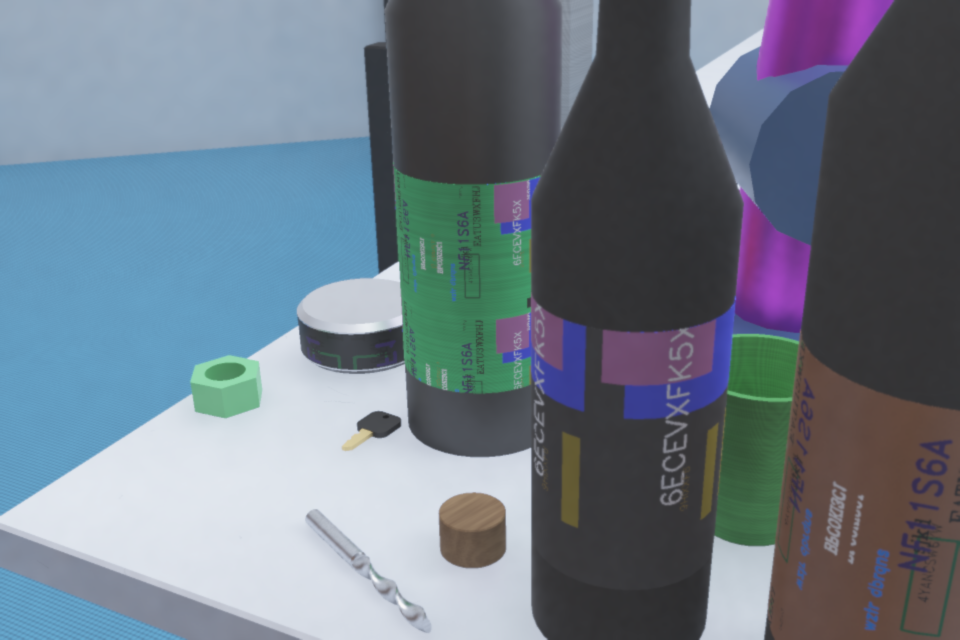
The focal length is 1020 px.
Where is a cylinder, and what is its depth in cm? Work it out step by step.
Location: (472, 530)
Opposite edges: (471, 492), (473, 568)
Apparent size = √((473 − 471)² + (568 − 492)²) = 76 px
Physical size ≈ 3.6 cm
Distance from the camera = focal length × physical size / apparent size = 1020 × 3.6 / 76 = 48.3 cm
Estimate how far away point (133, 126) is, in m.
3.782
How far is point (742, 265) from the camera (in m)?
0.626
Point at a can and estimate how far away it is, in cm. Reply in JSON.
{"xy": [353, 326], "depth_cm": 64.0}
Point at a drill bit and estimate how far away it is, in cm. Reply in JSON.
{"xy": [366, 569], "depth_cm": 46.4}
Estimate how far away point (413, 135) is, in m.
0.499
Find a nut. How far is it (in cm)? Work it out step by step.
Location: (226, 386)
Opposite edges: (192, 392), (261, 381)
Apparent size = √((261 − 192)² + (392 − 381)²) = 70 px
Physical size ≈ 4.0 cm
Distance from the camera = focal length × physical size / apparent size = 1020 × 4.0 / 70 = 58.3 cm
